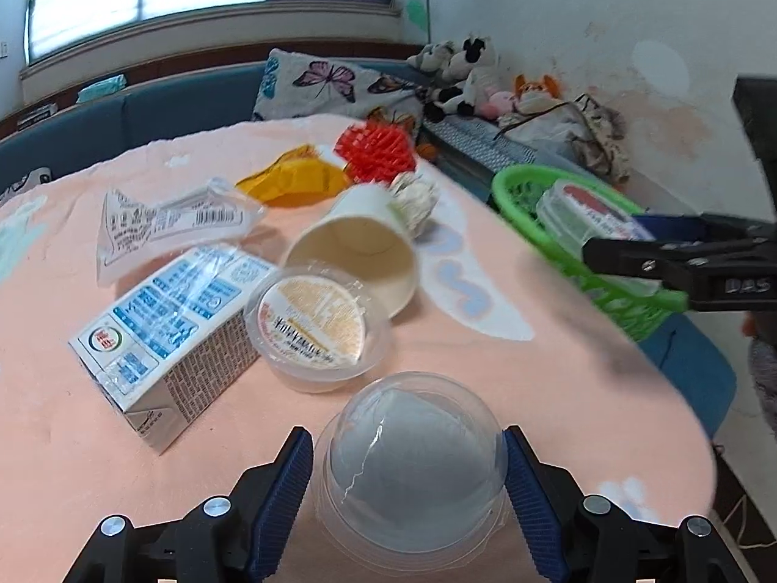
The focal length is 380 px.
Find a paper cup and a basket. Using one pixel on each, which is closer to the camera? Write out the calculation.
Paper cup: at (361, 235), depth ≈ 18.1 cm
Basket: at (518, 188), depth ≈ 42.5 cm
Compare the depths: 18.1 < 42.5
Closer: paper cup
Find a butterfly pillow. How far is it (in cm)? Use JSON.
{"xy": [300, 84], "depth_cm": 96.8}
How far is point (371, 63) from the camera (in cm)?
113.2
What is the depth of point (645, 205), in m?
0.846
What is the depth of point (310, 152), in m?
0.312
